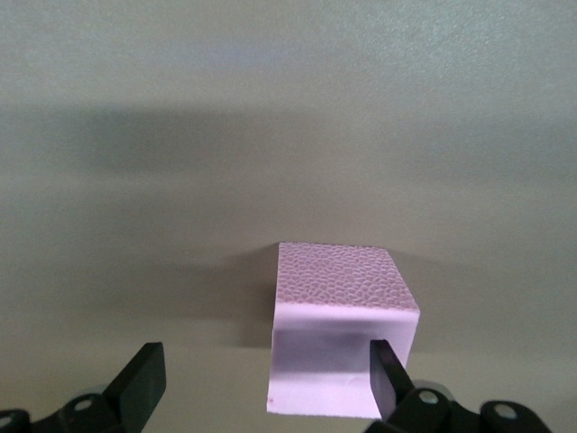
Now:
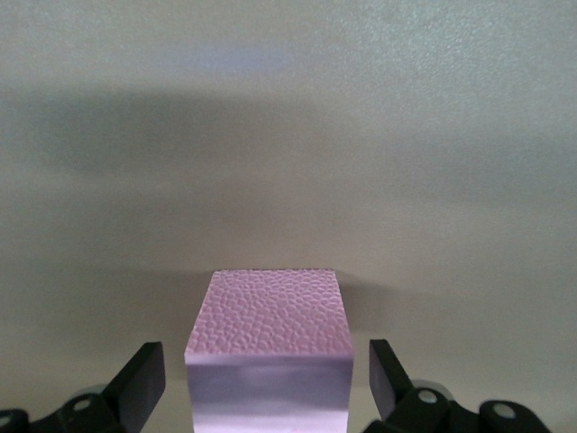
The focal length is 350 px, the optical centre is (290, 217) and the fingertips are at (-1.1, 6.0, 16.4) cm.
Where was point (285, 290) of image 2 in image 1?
[347, 261]
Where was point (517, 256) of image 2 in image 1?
[538, 236]
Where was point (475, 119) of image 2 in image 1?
[491, 117]
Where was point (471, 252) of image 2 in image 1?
[495, 233]
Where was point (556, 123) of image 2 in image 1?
[566, 115]
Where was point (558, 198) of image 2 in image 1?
[572, 182]
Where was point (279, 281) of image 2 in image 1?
[340, 254]
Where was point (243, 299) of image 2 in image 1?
[314, 266]
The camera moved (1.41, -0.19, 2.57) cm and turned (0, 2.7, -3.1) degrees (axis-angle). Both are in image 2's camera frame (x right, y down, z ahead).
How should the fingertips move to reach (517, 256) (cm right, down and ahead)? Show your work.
In image 1: (538, 236)
Lens distortion: small
Without the rotation = (538, 236) rotated by (0, -2.7, 3.1) degrees = (513, 248)
Shift in y = 248 − 256 = -8 px, too small to triangulate
Estimated depth ≈ 17.1 cm
Right of the camera = (x − centre x) × depth / focal length = (517 − 290) × 17.1 / 350 = 11.1 cm
Down from the camera = (y − centre y) × depth / focal length = (256 − 217) × 17.1 / 350 = 1.9 cm
Offset = (right, down, depth) − fingertips = (11.1, 1.9, 17.1) − (-1.1, 6.0, 16.4) = (12.2, -4.1, 0.7) cm
Would the fingertips close on that exact spot? no
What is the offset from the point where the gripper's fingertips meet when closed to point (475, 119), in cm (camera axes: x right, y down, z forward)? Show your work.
In image 1: (491, 117)
Lens distortion: small
Without the rotation = (491, 117) rotated by (0, -2.7, 3.1) degrees = (475, 130)
Shift in y = 130 − 119 = 11 px
Pixels from centre = 130 − 217 = -87 px
Depth = (focal length × move down − pixels from centre × move ahead) / shift = (350 × (-0.19) − (-87) × 2.57) / 11 = (-66.5 − (-223.59)) / 11 = 157.09 / 11 = 14.3 cm
Right of the camera = (x − centre x) × depth / focal length = (475 − 290) × 14.3 / 350 = 7.6 cm
Down from the camera = (y − centre y) × depth / focal length = (119 − 217) × 14.3 / 350 = -4.0 cm
Offset = (right, down, depth) − fingertips = (7.6, -4.0, 14.3) − (-1.1, 6.0, 16.4) = (8.7, -10.0, -2.1) cm
Would the fingertips close on that exact spot? no
